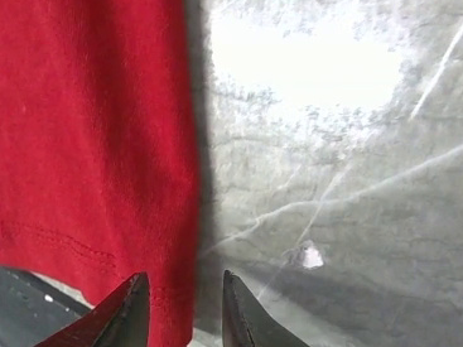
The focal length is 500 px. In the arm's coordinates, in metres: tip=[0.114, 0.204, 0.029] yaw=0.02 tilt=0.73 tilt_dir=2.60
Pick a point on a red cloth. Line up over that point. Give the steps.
Red cloth: pixel (5, 61)
Going straight down, the gripper lands at: (223, 255)
Error right in the image ≈ -0.093 m
Error up in the image ≈ 0.052 m
Image right, in the arm's axes = (cos(yaw), sin(yaw)) = (cos(0.02), sin(0.02)) = (1.000, 0.020)
Image up, in the arm's axes = (-sin(yaw), cos(yaw)) = (-0.020, 1.000)
Move = error right * image right + error up * image up = -0.093 * (1.000, 0.020) + 0.052 * (-0.020, 1.000) = (-0.094, 0.050) m
Target = tip + move = (0.114, 0.204) + (-0.094, 0.050) = (0.020, 0.254) m
Length of the move = sqrt((-0.094)^2 + 0.050^2) = 0.106 m
Lined up already (within 0.02 m)? 0.106 >= 0.02, so no
